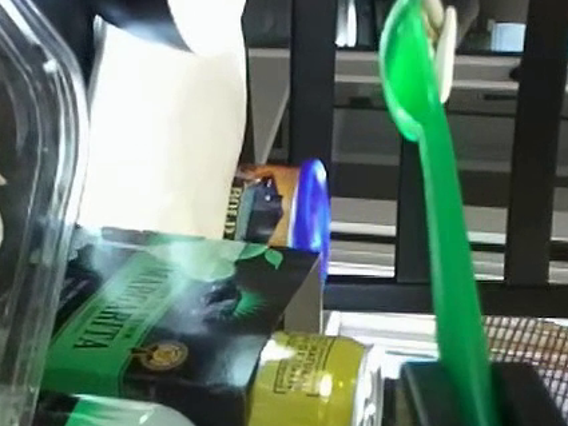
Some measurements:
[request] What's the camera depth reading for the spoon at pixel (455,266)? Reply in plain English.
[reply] 171 millimeters from the camera.
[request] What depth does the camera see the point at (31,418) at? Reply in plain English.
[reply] Somewhere near 252 millimeters.
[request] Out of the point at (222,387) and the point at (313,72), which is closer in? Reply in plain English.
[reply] I'd say the point at (222,387).
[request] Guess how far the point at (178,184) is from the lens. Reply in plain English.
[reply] About 524 millimeters from the camera.
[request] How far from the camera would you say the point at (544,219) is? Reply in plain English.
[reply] I'd say 1107 millimeters.
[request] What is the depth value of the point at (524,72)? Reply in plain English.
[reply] Roughly 1081 millimeters.
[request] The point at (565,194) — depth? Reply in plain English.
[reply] It's 2774 millimeters away.
